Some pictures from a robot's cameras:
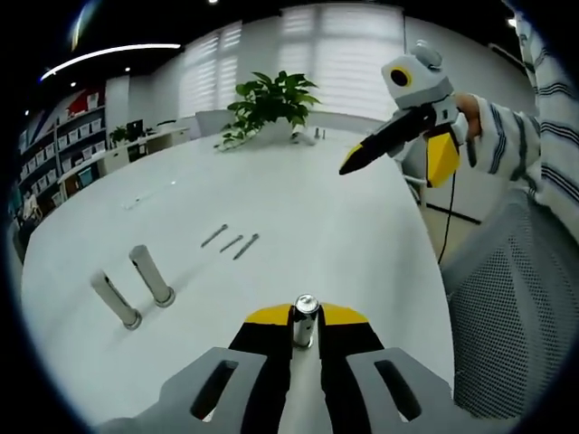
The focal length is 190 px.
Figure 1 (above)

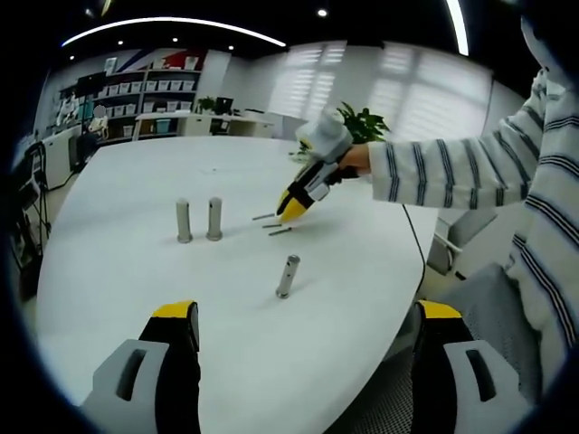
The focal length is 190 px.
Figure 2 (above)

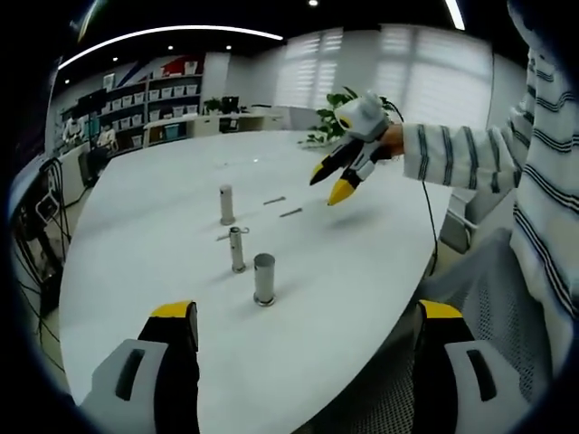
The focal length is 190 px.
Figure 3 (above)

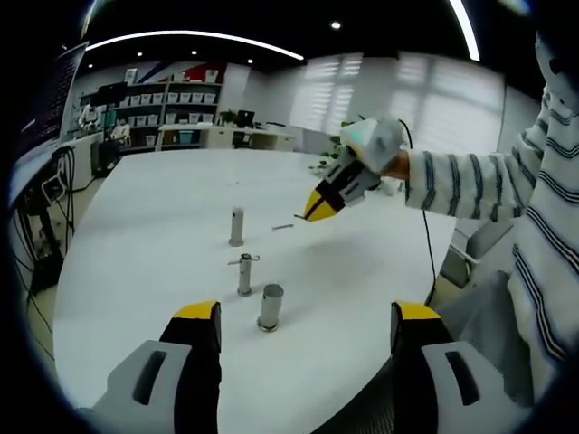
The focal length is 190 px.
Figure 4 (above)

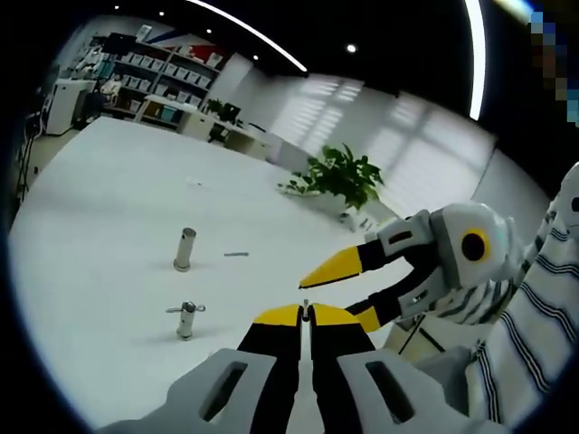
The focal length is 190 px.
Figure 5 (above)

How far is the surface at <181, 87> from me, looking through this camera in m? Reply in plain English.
Somewhere near 3.03 m.
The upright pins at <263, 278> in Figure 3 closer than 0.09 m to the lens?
No.
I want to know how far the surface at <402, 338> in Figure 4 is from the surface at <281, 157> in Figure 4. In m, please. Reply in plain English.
It's about 1.13 m.
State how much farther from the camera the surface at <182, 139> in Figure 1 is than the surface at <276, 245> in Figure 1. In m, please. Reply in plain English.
The surface at <182, 139> in Figure 1 is 2.19 m farther back.
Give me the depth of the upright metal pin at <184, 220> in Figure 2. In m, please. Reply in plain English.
Close to 0.24 m.
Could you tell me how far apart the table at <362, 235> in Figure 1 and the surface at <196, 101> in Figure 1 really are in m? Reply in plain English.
Roughly 3.80 m in a straight line.
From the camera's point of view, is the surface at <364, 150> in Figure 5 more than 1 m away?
Yes.
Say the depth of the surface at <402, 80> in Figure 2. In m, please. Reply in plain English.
The surface at <402, 80> in Figure 2 sits about 1.83 m away.
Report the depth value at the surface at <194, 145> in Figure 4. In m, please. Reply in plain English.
Estimated at 3.90 m.
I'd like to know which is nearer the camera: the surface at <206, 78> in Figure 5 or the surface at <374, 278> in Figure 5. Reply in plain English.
The surface at <374, 278> in Figure 5 sits closer.
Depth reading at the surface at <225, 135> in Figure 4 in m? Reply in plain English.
I'd estimate 2.49 m.
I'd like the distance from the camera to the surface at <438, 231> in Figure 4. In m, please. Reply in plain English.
It's about 0.64 m away.
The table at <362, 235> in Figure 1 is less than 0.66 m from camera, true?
Yes.
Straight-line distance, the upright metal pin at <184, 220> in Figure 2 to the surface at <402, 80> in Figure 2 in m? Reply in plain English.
I get 2.94 m.
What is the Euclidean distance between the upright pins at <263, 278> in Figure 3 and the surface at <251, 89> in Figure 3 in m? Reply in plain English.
They're about 5.34 m apart.
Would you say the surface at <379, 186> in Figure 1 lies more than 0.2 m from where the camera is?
Yes.
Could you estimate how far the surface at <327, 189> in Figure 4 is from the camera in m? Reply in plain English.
Estimated at 0.30 m.
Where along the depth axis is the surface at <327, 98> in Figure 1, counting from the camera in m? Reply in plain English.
About 2.05 m.
